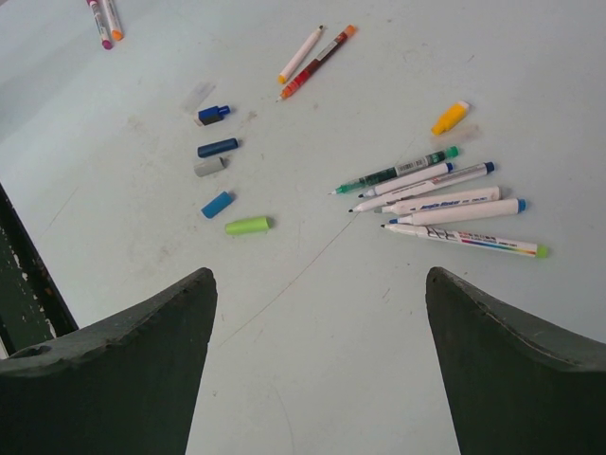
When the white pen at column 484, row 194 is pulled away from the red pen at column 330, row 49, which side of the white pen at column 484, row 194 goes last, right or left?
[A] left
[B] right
A
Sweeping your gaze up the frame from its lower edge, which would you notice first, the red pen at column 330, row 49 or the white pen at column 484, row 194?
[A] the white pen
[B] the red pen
A
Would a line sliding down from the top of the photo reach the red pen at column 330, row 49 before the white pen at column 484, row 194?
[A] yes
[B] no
A
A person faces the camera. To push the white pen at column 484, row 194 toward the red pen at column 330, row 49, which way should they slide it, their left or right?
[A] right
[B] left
A
